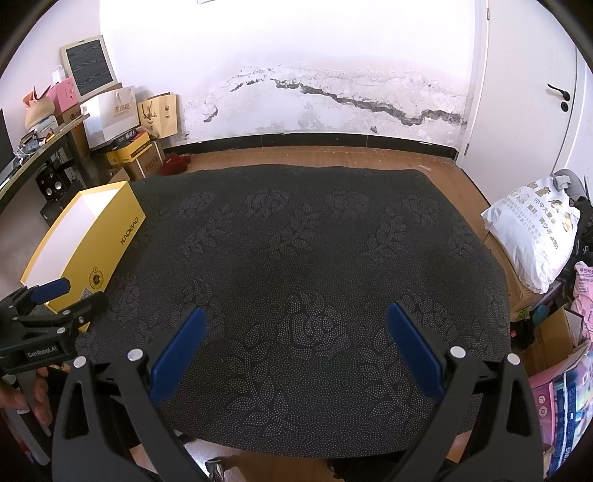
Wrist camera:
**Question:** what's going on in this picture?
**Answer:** grippers with blue pads are over a table covered in a dark floral cloth, in a cluttered room with boxes, a stuffed white bag, a door and a white wall with peeling paint.

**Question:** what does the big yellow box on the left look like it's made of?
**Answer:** cardboard or stiff paper

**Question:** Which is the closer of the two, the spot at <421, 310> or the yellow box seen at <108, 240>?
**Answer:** the spot at <421, 310>

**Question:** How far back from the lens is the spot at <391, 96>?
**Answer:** roughly 126.2 centimetres

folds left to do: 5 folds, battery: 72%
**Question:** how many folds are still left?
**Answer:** there are 5 folds left to do.

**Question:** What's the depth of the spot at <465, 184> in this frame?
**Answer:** roughly 127.8 centimetres

